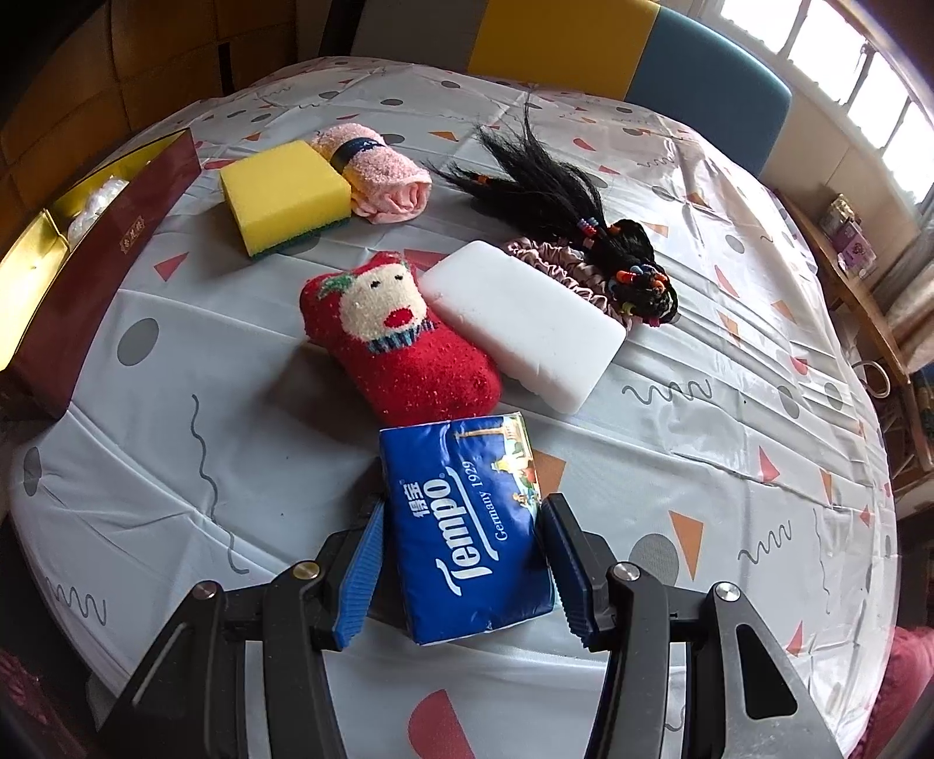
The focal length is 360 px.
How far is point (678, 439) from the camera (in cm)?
16.8
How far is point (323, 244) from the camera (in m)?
0.19
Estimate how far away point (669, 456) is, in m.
0.16
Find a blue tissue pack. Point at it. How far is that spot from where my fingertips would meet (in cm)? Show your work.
Where the fingertips would meet: at (467, 507), depth ≈ 12.9 cm
Blue tissue pack: at (467, 528), depth ≈ 10.7 cm
Ahead = object depth - fingertip depth = 10.7 - 12.9 = -2.2 cm
Right of the fingertips ≈ 0.0 cm
Down from the fingertips ≈ 0.1 cm
Total distance = √(ahead² + right² + down²) = √((-2.2)² + 0.0² + 0.1²) = 2.2 cm
